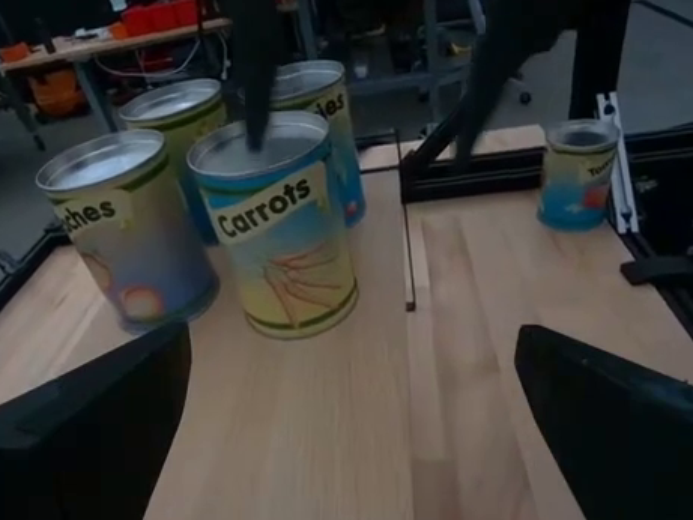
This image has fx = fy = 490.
- What's the extra depth of point column 573, row 232 beyond point column 263, row 211?
1: 7.0in
2: 12.6in
3: 3.8in
4: 2.1in
- 2
- Looking at this photo, what's the depth of point column 429, row 54?
1: 50.9in
2: 73.1in
3: 104.8in
- 3
- how far away is point column 414, row 278 from the camera in this shot
1: 35.0in
2: 20.5in
- 2
